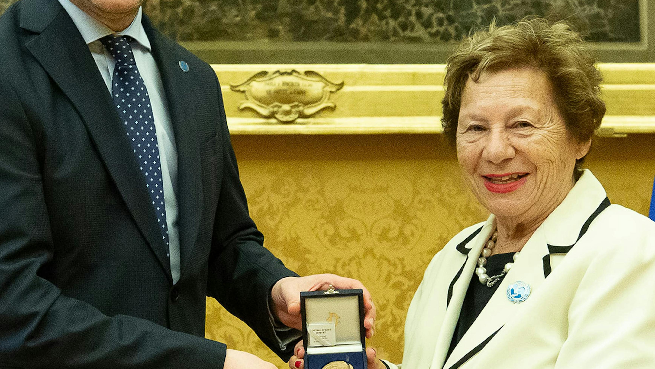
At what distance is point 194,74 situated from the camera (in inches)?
87.0

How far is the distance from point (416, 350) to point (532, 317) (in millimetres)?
346

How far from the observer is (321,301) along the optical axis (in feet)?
6.35

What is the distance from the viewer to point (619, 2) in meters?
3.98

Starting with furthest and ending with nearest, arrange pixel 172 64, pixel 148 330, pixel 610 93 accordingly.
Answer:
1. pixel 610 93
2. pixel 172 64
3. pixel 148 330

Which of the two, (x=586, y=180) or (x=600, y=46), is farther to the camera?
(x=600, y=46)

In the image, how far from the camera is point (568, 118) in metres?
2.02

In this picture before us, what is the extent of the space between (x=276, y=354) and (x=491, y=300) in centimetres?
157

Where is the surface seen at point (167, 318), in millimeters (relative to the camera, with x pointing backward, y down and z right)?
(-1961, 245, -295)

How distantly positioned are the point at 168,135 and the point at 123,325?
0.44m

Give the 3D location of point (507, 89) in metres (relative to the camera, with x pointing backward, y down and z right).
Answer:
(-2.00, -0.18, 0.33)

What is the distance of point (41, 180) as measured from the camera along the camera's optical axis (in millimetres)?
1853

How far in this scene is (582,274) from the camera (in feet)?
5.99

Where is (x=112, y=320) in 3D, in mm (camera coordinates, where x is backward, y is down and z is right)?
(-1799, 228, -363)

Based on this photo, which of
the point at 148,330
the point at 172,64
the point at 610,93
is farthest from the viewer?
the point at 610,93

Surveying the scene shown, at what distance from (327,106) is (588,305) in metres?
2.25

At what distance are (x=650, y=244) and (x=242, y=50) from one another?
2.38 m

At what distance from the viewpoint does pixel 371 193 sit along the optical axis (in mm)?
4067

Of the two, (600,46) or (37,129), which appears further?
(600,46)

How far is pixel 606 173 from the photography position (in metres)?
4.02

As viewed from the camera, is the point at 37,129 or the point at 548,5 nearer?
the point at 37,129

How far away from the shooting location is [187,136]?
207 centimetres

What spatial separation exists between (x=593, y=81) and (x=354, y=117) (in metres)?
1.95
